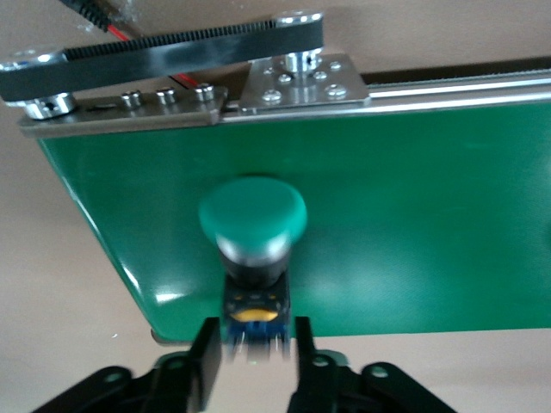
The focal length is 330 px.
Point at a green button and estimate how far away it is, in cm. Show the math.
Location: (250, 211)
Opposite edges: (203, 228), (303, 201)
Size in pixels = sqrt((303 - 203)^2 + (228 - 201)^2) = 104 px
Actual size ≈ 4.3 cm
Distance = focal length * actual size / size in pixels = 330 * 4.3 / 104 = 13.6 cm
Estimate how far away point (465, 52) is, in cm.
16.9
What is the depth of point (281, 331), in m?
0.14
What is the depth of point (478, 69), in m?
0.17
